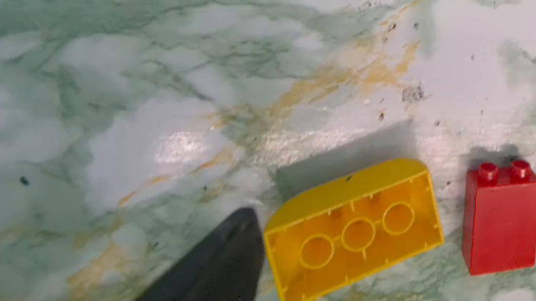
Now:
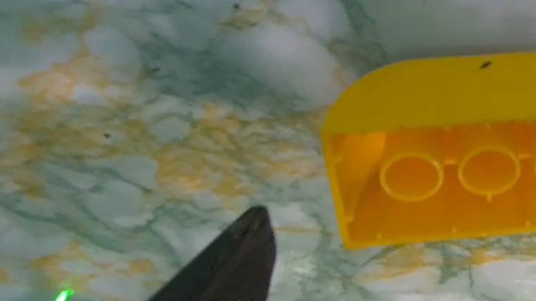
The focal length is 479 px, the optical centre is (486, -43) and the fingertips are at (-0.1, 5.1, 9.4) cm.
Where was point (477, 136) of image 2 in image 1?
[347, 214]
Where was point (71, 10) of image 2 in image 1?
[106, 220]
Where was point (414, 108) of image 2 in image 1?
[311, 208]
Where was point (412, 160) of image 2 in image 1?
[314, 240]
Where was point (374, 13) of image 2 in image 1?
[284, 169]
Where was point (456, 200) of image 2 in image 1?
[344, 259]
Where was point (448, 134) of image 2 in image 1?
[331, 217]
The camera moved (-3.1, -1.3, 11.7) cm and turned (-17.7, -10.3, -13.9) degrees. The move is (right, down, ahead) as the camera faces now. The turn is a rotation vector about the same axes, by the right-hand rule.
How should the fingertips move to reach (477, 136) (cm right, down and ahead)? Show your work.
Same point in image 1: (347, 214)
Lens distortion: small, but non-square pixels can throw off triangulation
Depth by eye ~ 9.8 cm
Right of the camera ~ -0.2 cm
Down from the camera ~ 3.5 cm
From the fingertips = (right, down, depth) - fingertips = (-0.2, 3.5, 9.8) - (-0.1, 5.1, 9.4) = (-0.1, -1.6, 0.4) cm
Between the fingers? maybe
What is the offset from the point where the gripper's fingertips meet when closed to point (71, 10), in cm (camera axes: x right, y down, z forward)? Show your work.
Same point in image 1: (106, 220)
Lens distortion: small
Without the rotation = (106, 220) rotated by (17.7, 10.3, 13.9) degrees = (227, -35)
Disparity in x = 227 - 71 = 156 px
Pixels from centre = 227 - 486 = -259 px
Depth = (focal length * move right - pixels from centre * move ahead) / disparity = (479 * (-3.1) - (-259) * 11.7) / 156 = (-1484.9 - (-3030.3)) / 156 = 1545.4 / 156 = 9.9 cm
Right of the camera = (x - centre x) * depth / focal length = (71 - 486) * 9.9 / 479 = -8.6 cm
Down from the camera = (y - centre y) * depth / focal length = (10 - (-43)) * 9.9 / 479 = 1.1 cm
From the fingertips = (right, down, depth) - fingertips = (-8.6, 1.1, 9.9) - (-0.1, 5.1, 9.4) = (-8.5, -4.0, 0.5) cm
Between the fingers? no
